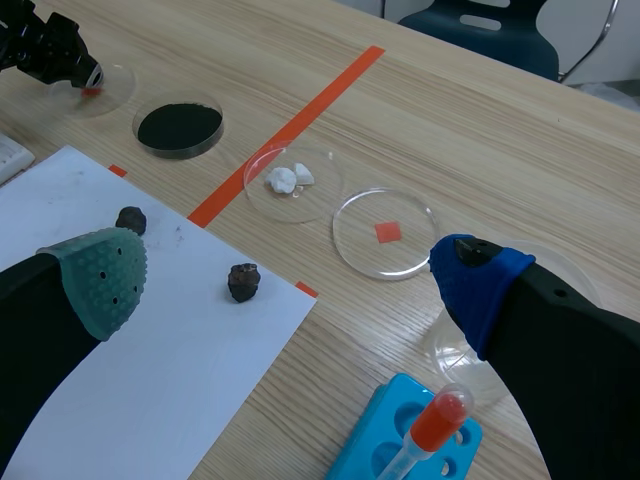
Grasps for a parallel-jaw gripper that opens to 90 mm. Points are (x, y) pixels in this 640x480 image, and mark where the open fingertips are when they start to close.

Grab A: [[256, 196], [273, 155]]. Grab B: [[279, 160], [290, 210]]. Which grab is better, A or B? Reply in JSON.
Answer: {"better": "B", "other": "slips"}

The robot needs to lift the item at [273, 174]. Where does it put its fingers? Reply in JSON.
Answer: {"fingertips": [[279, 203], [299, 161]]}

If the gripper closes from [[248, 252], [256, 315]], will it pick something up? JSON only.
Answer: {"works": true}

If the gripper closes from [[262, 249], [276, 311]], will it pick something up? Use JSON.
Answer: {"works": false, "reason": "slips"}

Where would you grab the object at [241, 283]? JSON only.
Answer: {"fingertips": [[217, 295], [273, 271]]}

